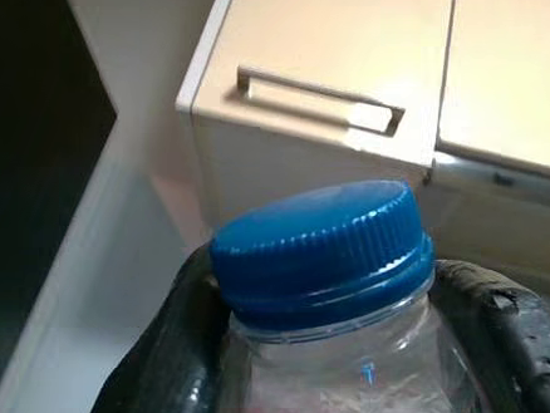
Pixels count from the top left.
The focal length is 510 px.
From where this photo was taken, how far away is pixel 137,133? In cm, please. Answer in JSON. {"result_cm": 87.6}
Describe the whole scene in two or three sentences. A clear container with a blue ridged lid sits between two dark gripper fingers in the foreground. Behind it are pale cabinets, one with a bar-shaped handle that catches the light. A pale wall and a very dark area fill the left side.
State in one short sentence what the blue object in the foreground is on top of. The blue cap is on top of a clear container.
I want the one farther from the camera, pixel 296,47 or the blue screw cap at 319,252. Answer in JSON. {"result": "pixel 296,47"}
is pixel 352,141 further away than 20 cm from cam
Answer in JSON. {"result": true}
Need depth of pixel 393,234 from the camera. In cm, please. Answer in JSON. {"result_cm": 6.6}
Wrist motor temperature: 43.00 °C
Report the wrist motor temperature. 43.00 °C
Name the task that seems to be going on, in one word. Grasping
